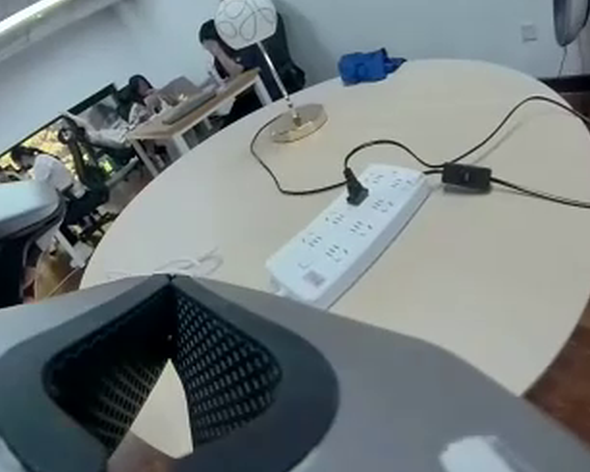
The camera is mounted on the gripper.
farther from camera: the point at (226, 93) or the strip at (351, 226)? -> point at (226, 93)
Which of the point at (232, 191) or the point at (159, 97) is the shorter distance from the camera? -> point at (232, 191)
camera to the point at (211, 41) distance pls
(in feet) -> 5
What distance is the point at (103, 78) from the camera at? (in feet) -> 9
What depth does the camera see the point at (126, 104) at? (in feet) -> 7
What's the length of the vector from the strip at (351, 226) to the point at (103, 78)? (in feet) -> 12
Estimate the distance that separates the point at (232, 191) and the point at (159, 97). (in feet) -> 5
